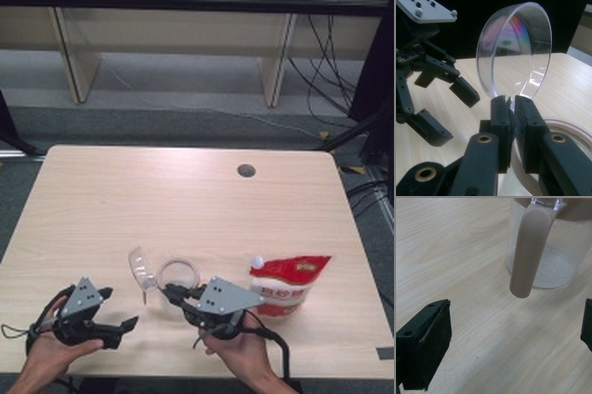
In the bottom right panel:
Assess if pixel (457, 356) is at a larger distance from the camera than pixel (487, 297).
(1) No
(2) Yes
1

Between pixel (487, 297) and pixel (474, 359), what's the distance?
(1) 60 mm
(2) 29 mm
1

Pixel (581, 223) and pixel (552, 325): which of them is farther from the lens?
(1) pixel (552, 325)
(2) pixel (581, 223)
1

What's the depth of pixel (513, 278) in this frame?
(1) 90 mm
(2) 59 mm
(3) 135 mm
(4) 39 mm
3

Pixel (570, 281) — depth?
(1) 133 mm
(2) 186 mm
2

Looking at this photo, what's the depth of pixel (474, 359)?
(1) 136 mm
(2) 76 mm
1

What's the distance between pixel (457, 356) and pixel (570, 281)?
(1) 77 mm
(2) 135 mm
2

